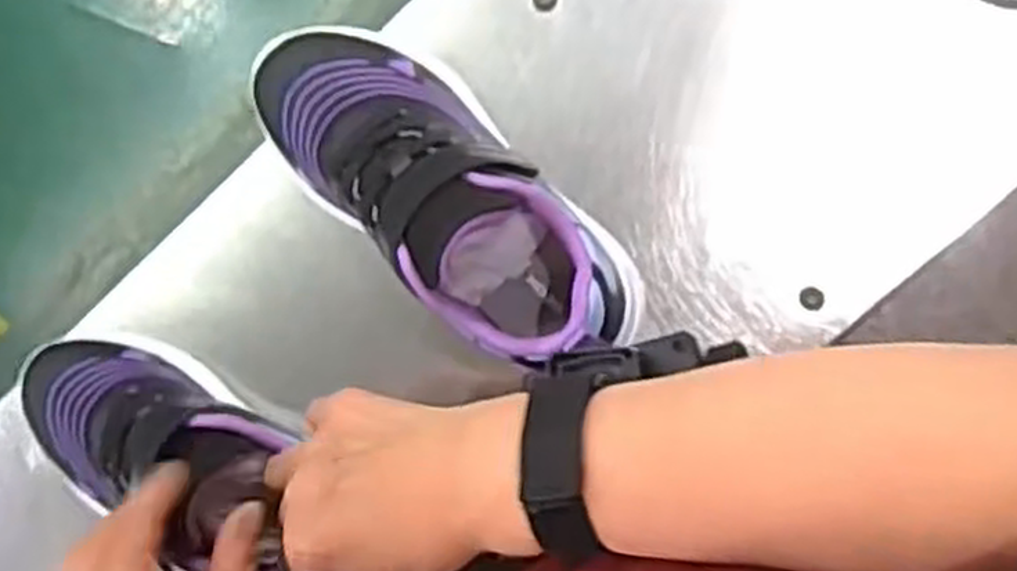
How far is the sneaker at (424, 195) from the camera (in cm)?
50.3
